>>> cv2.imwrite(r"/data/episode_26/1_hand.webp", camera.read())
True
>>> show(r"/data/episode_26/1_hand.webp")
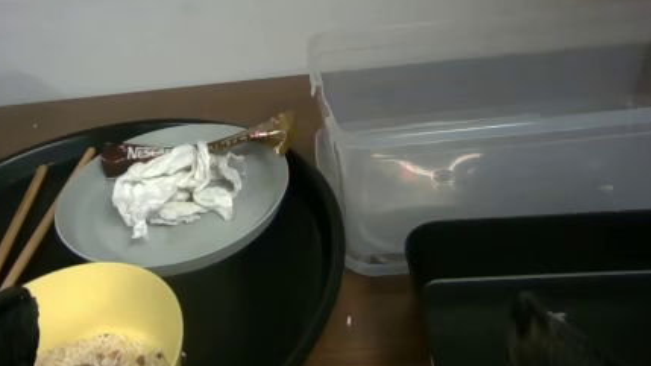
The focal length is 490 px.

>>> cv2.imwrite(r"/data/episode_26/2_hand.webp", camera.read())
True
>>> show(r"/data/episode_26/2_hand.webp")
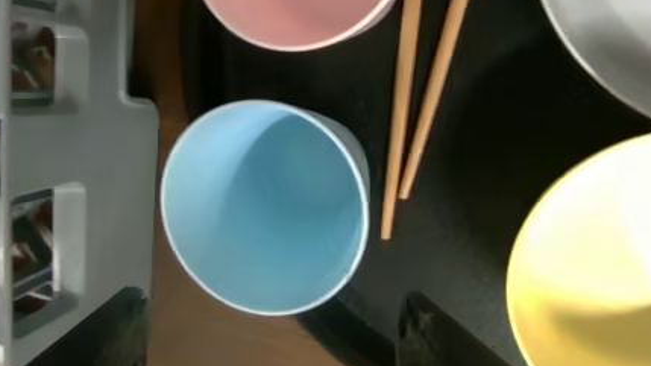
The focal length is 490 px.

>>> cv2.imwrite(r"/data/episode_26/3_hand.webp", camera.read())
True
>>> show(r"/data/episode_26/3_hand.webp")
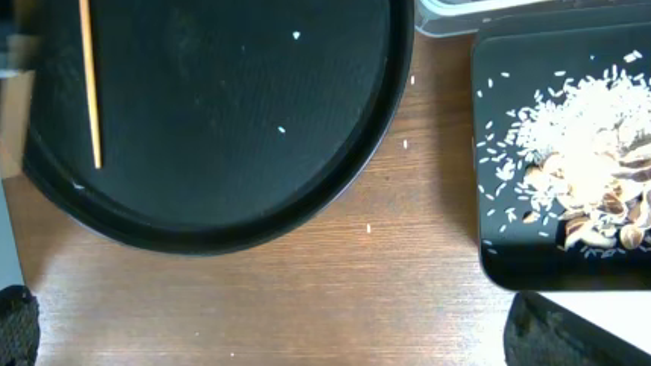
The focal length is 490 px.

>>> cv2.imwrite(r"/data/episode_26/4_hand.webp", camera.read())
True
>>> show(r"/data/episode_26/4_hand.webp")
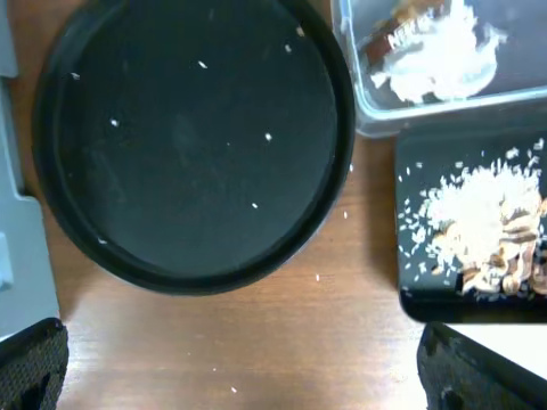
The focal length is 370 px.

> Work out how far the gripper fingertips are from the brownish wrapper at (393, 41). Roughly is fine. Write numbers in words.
Thirty-three centimetres
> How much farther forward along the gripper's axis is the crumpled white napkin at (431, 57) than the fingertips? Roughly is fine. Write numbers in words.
Twenty-nine centimetres
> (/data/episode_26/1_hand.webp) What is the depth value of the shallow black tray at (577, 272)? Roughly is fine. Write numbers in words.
Thirty centimetres
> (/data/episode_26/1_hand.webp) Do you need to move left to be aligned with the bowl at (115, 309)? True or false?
True
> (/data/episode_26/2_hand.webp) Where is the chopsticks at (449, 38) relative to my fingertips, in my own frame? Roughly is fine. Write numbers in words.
Right by eight centimetres, up by two centimetres, forward by fifteen centimetres
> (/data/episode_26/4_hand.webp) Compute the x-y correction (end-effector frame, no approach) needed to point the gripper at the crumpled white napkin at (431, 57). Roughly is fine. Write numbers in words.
Right by seventeen centimetres, up by five centimetres
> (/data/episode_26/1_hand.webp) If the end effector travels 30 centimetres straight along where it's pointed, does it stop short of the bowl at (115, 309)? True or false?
False
